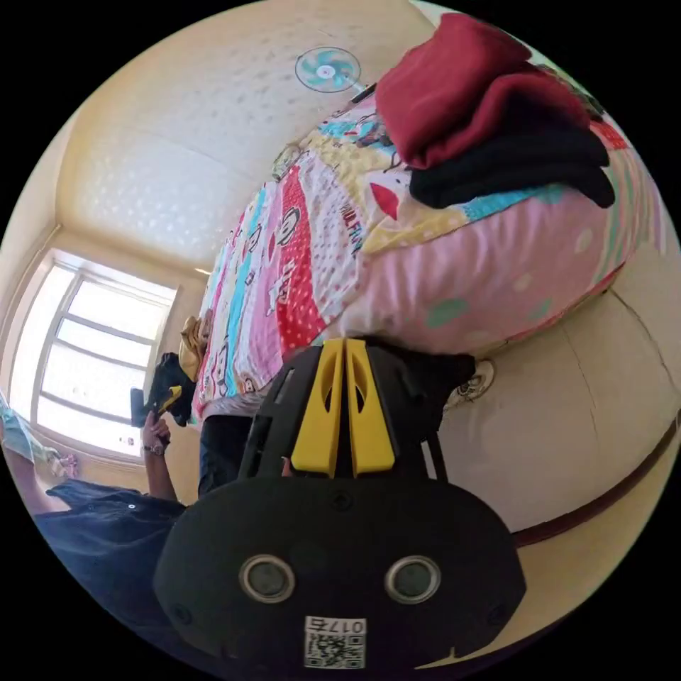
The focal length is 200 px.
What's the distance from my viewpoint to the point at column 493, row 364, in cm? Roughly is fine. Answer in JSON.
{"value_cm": 38}
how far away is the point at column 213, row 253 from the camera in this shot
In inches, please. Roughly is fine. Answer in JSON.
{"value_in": 64}
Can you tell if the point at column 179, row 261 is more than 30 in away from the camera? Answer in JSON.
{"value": true}
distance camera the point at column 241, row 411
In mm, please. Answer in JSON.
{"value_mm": 494}
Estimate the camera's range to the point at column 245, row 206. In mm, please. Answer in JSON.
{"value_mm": 1263}
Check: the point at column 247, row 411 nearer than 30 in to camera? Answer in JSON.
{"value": true}
